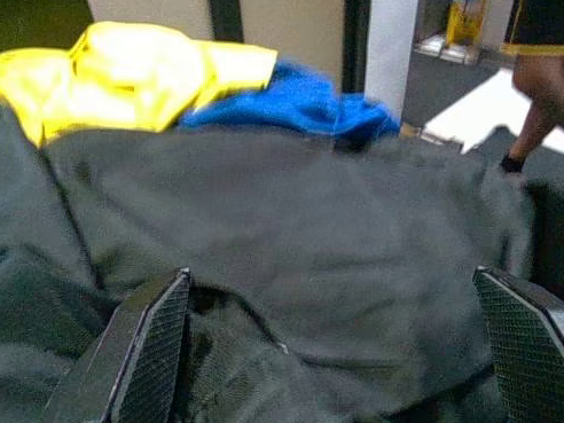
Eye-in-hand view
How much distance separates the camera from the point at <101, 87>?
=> 294 mm.
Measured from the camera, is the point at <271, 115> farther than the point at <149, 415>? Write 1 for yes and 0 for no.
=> 1
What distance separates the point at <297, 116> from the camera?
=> Estimated at 300 mm.
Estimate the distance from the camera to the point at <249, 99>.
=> 299 mm or so.
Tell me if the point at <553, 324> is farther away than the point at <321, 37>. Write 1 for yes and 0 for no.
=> 0
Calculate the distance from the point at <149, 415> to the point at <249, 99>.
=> They're about 245 mm apart.
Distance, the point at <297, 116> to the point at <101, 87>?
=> Straight line: 124 mm.
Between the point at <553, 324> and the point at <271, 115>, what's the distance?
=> roughly 234 mm
